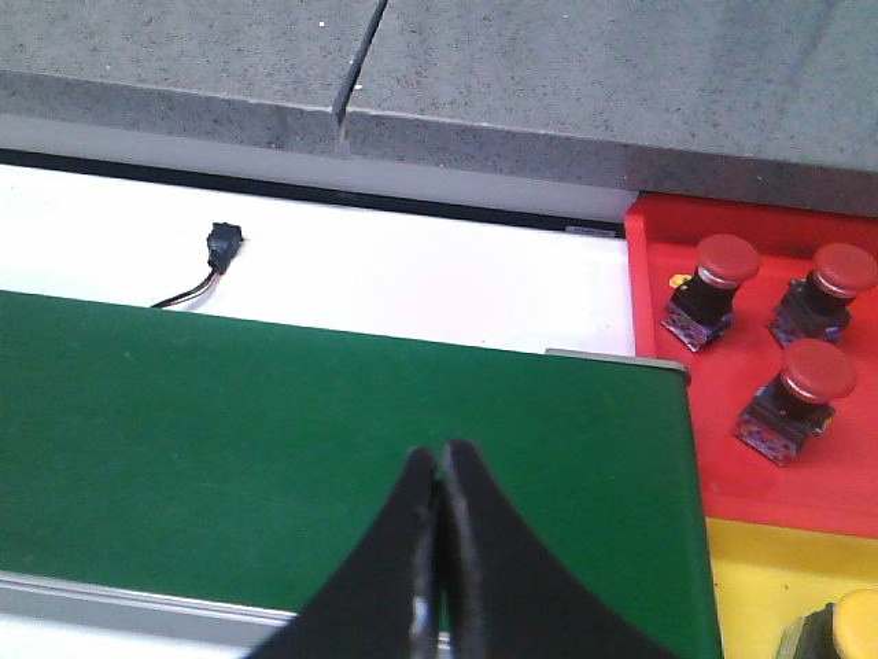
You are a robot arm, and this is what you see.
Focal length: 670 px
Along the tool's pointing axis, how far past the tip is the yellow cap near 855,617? 9.1 centimeters
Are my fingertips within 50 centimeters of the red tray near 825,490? yes
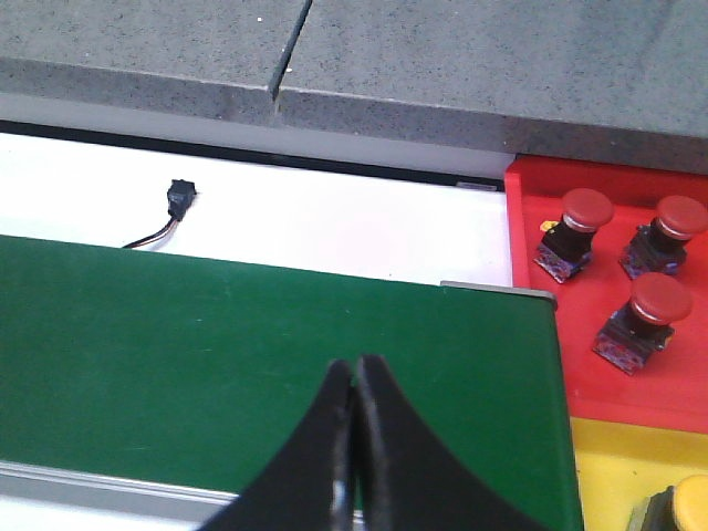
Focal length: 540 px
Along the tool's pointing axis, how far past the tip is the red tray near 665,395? 23.8 centimeters
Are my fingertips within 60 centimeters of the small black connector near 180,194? yes
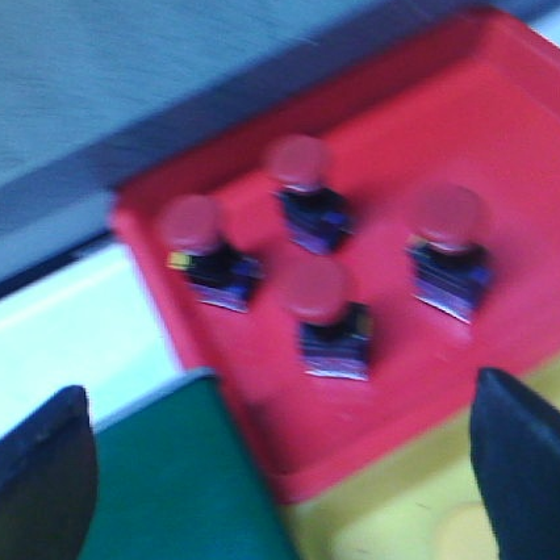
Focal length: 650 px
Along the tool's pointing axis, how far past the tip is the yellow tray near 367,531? 15.7 centimeters
